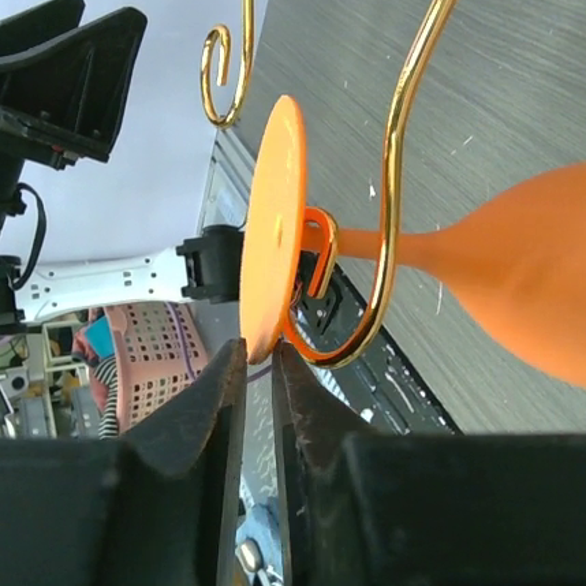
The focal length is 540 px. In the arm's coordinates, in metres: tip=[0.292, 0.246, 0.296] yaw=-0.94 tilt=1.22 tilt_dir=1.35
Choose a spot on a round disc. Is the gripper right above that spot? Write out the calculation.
Round disc: at (275, 250)
Where the gripper would land: (258, 347)
Gap right in the picture ≈ 0.003 m
Gap up in the picture ≈ 0.028 m
Picture right, in the arm's axes = (cos(yaw), sin(yaw)) = (cos(-0.94), sin(-0.94)) = (0.590, -0.808)
Picture up, in the arm's axes = (-sin(yaw), cos(yaw)) = (0.808, 0.590)
Move = gap right × picture right + gap up × picture up = 0.003 × (0.590, -0.808) + 0.028 × (0.808, 0.590) = (0.024, 0.014) m
Target = tip + move = (0.292, 0.246) + (0.024, 0.014) = (0.316, 0.260) m
Length of the move = √(0.024² + 0.014²) = 0.028 m
Lined up (within 0.02 m)? 0.028 ≥ 0.02, so no
